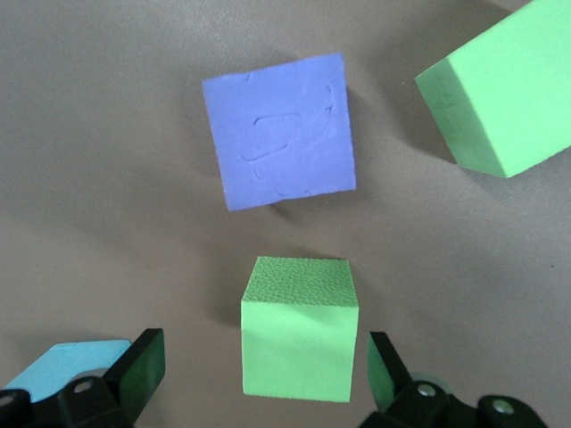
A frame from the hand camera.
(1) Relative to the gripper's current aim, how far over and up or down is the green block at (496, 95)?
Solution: 9.6 centimetres to the right and 11.4 centimetres up.
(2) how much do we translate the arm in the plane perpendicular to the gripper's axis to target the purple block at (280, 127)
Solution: 0.7 centimetres to the right and 10.3 centimetres up.
